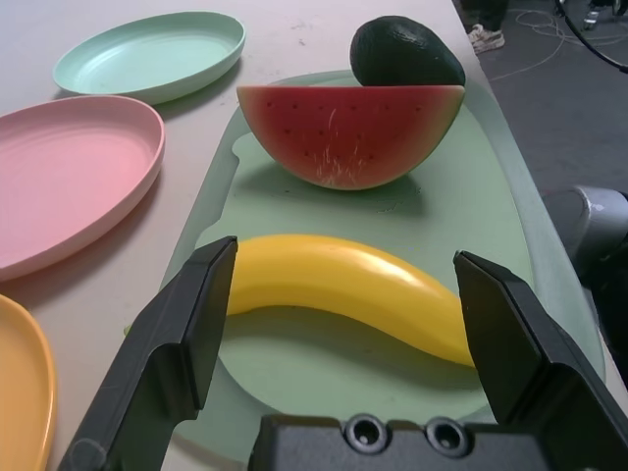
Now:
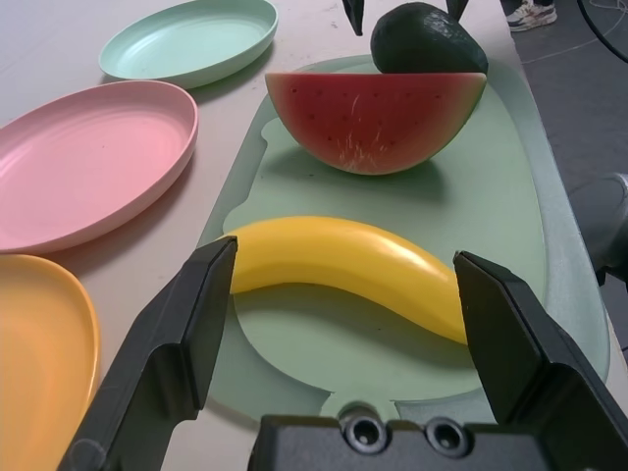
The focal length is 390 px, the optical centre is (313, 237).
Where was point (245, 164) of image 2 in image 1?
[216, 181]
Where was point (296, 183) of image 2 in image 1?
[272, 201]
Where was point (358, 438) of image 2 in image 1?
on the gripper
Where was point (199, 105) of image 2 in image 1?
[165, 121]
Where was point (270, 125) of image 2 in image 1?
[241, 140]
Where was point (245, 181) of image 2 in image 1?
[217, 199]
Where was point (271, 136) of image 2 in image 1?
[243, 152]
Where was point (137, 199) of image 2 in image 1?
[99, 221]
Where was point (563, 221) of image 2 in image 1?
[544, 232]
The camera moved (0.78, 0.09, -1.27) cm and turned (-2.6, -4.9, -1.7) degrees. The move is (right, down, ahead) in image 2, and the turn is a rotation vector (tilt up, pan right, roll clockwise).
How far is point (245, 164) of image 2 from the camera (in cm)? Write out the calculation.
Match in image 1: (216, 181)
Lens distortion: small
With the camera's turn undone = (216, 181) rotated by (2.6, 4.9, 1.7) degrees = (252, 162)
Shift in x = 252 - 245 = 7 px, too small to triangulate
Estimated depth ~ 31.6 cm
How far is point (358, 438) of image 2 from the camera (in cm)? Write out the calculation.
Match in image 1: it moves with the camera, so can't triangulate
Estimated depth ~ 6.1 cm
